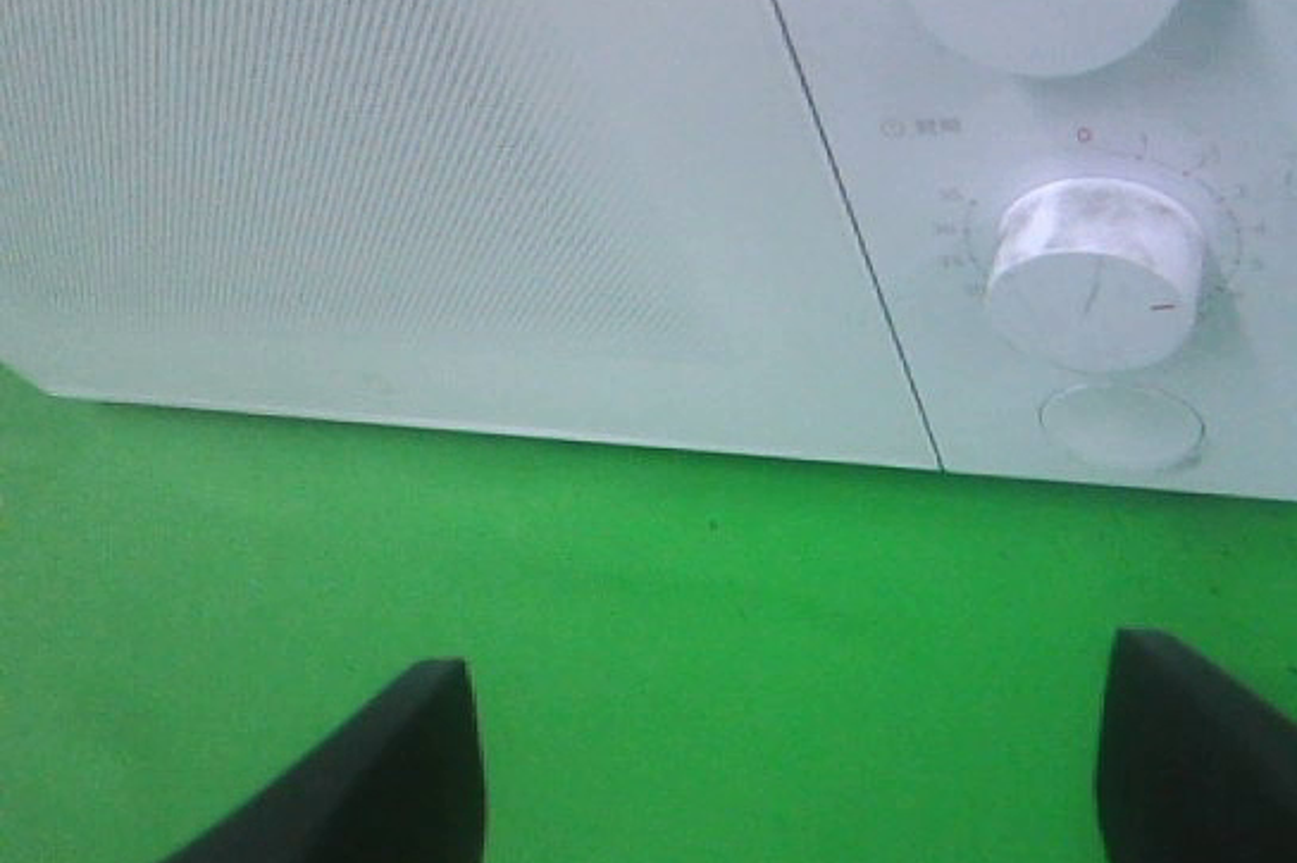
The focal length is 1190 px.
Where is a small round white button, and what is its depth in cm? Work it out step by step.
Pixel: (1093, 287)
Edge pixels: (997, 256), (1199, 293)
Span in pixels = sqrt((1199 - 997)**2 + (293 - 256)**2) = 205 px
Actual span ~ 3.5 cm
Distance = focal length * actual span / span in pixels = 1190 * 3.5 / 205 = 20.3 cm
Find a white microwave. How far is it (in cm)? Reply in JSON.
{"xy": [1004, 184], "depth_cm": 21.5}
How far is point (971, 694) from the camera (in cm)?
29.4
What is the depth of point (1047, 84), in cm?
19.3
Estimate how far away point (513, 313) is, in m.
0.305
